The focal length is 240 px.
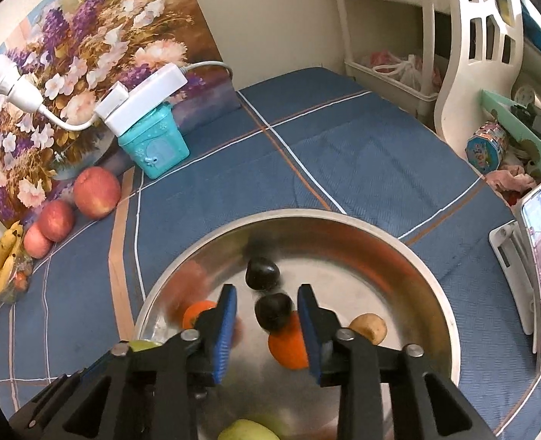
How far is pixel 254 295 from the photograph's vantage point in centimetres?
17.7

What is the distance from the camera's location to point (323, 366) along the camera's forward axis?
0.207ft

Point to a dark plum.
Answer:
(274, 311)

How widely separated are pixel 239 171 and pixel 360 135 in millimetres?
150

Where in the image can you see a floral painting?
(74, 68)

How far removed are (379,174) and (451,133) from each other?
0.150m

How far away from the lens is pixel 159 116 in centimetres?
24.6

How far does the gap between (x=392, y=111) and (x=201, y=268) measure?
0.313 metres

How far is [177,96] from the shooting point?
0.303 m

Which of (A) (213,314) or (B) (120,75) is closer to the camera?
(A) (213,314)

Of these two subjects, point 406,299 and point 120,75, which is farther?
point 120,75

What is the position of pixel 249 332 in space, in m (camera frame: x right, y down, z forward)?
(-0.015, 0.084, 0.163)

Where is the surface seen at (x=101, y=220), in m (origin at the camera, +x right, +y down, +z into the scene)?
(-0.246, -0.002, 0.278)

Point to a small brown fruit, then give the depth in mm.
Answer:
[369, 327], 126 mm

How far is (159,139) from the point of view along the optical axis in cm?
26.5

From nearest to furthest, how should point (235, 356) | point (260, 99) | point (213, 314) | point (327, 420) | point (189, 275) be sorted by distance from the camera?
point (213, 314) < point (327, 420) < point (235, 356) < point (189, 275) < point (260, 99)

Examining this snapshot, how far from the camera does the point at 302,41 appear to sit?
0.358 metres

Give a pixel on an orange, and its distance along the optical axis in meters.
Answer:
(288, 344), 0.126 meters

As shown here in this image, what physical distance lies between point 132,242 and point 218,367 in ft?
0.715

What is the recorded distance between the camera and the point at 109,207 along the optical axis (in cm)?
27.4

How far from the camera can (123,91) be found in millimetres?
207
